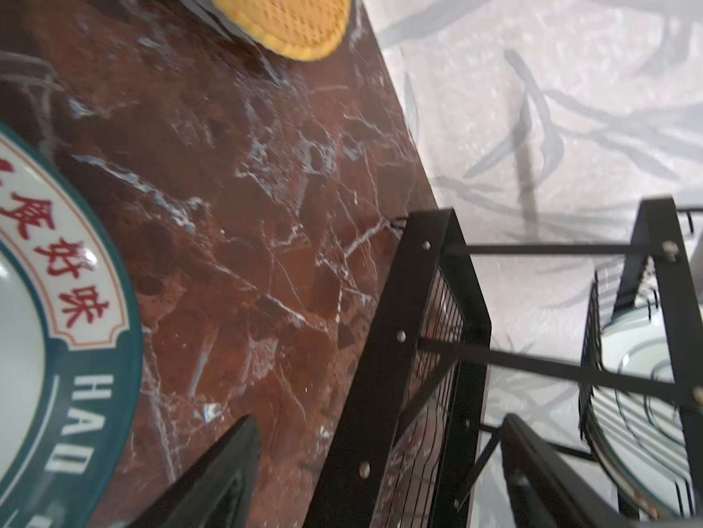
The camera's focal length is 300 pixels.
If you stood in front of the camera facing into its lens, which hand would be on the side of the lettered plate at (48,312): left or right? right
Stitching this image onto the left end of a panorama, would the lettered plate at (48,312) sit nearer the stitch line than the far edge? no
